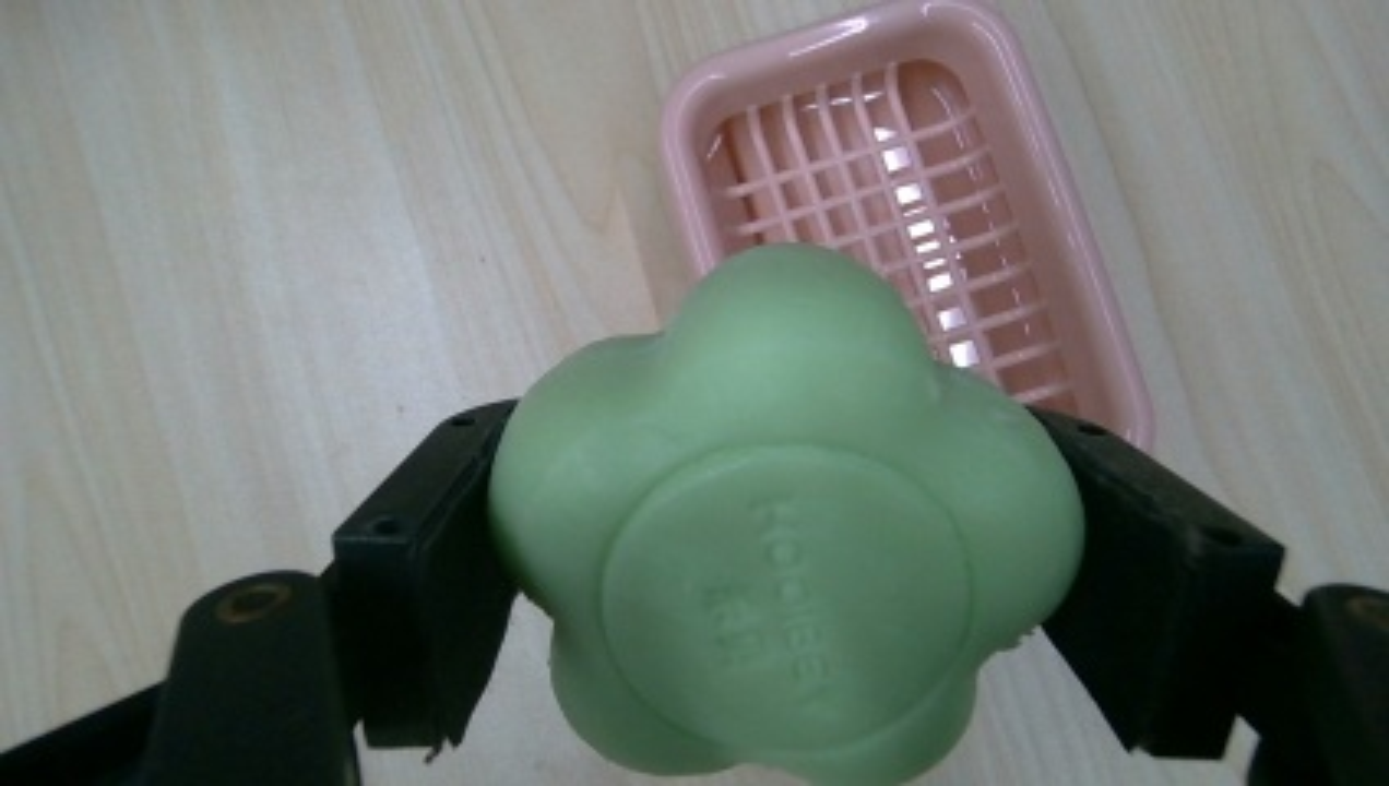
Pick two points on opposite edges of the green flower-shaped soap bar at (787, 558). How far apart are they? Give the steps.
True size ≈ 5.6 cm
Edge pixels: (570, 358), (965, 722)
Apparent size = √((965 - 570)² + (722 - 358)²) = 537 px
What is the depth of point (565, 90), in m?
0.192
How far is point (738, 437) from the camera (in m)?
0.063
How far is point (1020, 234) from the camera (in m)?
0.161
